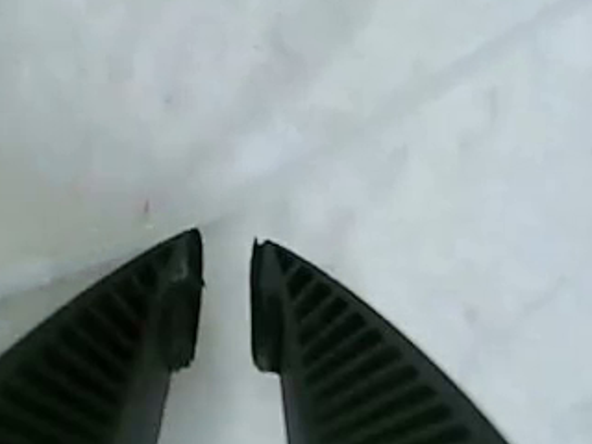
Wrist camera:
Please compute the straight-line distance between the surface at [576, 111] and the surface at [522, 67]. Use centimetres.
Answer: Straight line: 1.2 cm.
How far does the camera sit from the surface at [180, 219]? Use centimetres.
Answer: 14.2 cm or so.
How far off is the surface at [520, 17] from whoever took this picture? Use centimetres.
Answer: 14.7 cm from the camera.
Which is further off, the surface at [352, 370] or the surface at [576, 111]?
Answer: Probably the surface at [576, 111].
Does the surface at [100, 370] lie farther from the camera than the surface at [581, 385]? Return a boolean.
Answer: false
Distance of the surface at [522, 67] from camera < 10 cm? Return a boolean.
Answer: false
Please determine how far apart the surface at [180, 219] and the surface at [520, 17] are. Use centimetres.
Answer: Roughly 6.9 cm in a straight line.
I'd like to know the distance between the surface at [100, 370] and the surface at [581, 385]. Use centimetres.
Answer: About 8.6 cm apart.
